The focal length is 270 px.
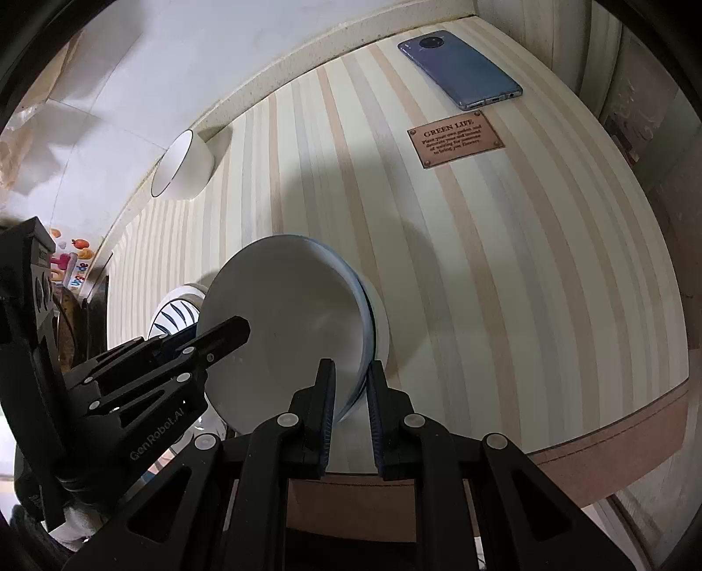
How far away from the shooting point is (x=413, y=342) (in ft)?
0.584

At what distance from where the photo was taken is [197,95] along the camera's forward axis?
0.257 metres

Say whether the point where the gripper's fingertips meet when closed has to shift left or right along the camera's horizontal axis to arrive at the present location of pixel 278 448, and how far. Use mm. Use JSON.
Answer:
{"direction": "left", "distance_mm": 21}

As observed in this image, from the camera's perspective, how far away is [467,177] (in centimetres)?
17.3

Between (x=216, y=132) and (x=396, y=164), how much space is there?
31.7cm

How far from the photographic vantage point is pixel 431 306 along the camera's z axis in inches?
6.91

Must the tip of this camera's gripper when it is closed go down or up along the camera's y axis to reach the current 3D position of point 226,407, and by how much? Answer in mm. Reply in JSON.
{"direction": "down", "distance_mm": 26}

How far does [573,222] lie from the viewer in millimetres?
136

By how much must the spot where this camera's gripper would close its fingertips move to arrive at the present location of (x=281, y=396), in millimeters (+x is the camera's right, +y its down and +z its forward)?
(-47, 27, 35)

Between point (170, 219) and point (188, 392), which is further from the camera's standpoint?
point (170, 219)

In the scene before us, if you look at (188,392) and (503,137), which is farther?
(503,137)

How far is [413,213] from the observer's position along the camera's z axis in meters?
0.189

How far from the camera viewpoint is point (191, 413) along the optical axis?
8.8 centimetres

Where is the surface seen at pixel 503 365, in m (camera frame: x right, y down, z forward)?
(0.097, 0.043, 0.150)

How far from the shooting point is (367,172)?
209 millimetres

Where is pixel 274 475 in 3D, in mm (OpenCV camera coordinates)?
(-18, 42, 53)

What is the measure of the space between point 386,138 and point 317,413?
221 mm

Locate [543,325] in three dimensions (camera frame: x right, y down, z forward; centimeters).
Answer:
(12.3, 1.7, 14.2)

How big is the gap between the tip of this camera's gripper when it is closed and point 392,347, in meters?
0.061

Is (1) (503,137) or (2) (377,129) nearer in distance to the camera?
(1) (503,137)

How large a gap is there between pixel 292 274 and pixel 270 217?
12.5cm

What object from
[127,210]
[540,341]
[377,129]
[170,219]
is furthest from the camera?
[127,210]

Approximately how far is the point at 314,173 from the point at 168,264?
26.3cm

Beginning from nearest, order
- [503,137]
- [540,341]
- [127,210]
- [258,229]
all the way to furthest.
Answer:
1. [540,341]
2. [503,137]
3. [258,229]
4. [127,210]

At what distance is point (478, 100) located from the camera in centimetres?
16.8

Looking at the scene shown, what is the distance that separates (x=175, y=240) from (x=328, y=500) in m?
0.379

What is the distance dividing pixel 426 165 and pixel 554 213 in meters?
0.105
